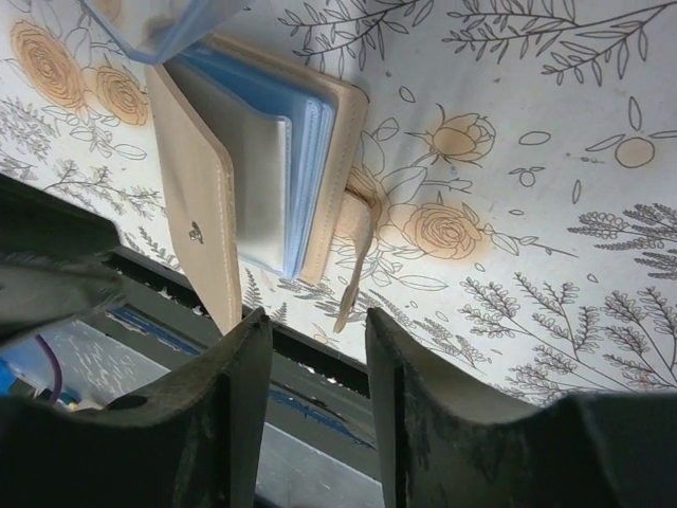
closer one (the spot at [159, 314], the spot at [226, 433])	spot at [226, 433]
the spot at [592, 300] distance to camera (mm)	166
the spot at [16, 142] depth estimate (mm)	255
the spot at [172, 92] depth value (mm)	134
lens-to-spot at [668, 35] distance (mm)	107
